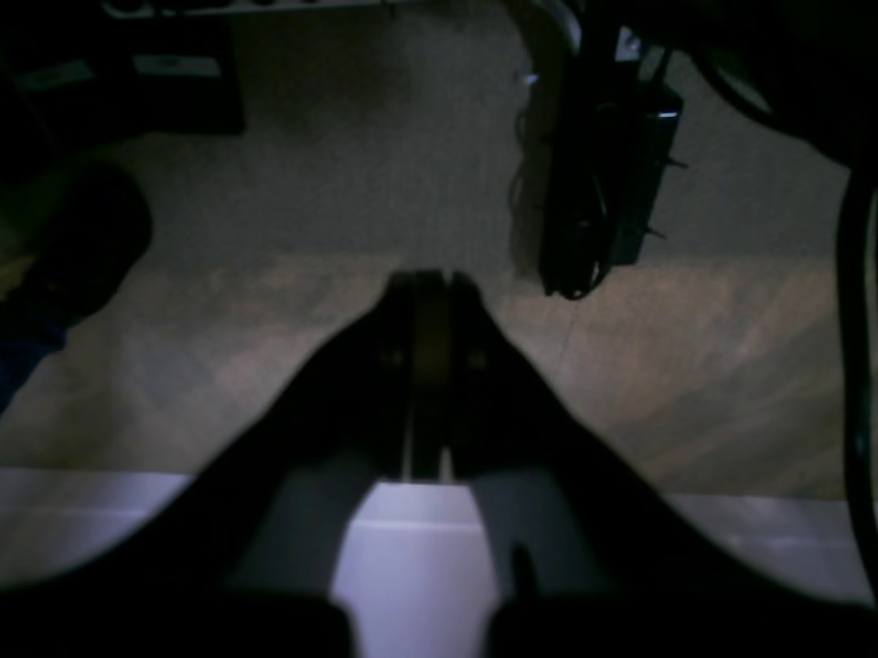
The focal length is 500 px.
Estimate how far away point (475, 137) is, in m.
0.54
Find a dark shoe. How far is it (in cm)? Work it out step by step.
Position in the image: (102, 225)
Edges: (55, 302), (133, 181)
Size in pixels = √((133 − 55)² + (302 − 181)²) = 144 px
Actual size ≈ 16.8 cm
Distance from the camera = focal length × actual size ÷ size in pixels = 500 × 16.8 ÷ 144 = 58.3 cm
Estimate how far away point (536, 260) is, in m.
0.64
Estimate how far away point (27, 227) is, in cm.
63.4
